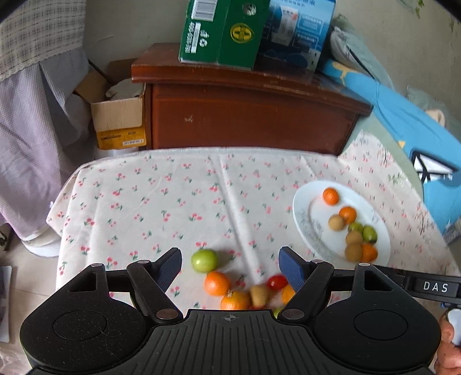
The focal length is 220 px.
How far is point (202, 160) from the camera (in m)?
0.380
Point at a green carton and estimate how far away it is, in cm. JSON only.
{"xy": [219, 31], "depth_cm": 23.6}
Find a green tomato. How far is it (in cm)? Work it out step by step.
Pixel: (204, 261)
Opposite edges: (190, 261), (218, 261)
Apparent size = 218 - 190 = 28 px
Physical size ≈ 3.1 cm
Depth = focal length × physical size / apparent size = 220 × 3.1 / 28 = 24.4 cm
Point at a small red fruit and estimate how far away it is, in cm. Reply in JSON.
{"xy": [277, 282], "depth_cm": 23.2}
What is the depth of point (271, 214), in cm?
32.4
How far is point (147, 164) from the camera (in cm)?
34.8
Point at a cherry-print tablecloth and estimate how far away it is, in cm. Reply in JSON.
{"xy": [184, 202], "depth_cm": 30.9}
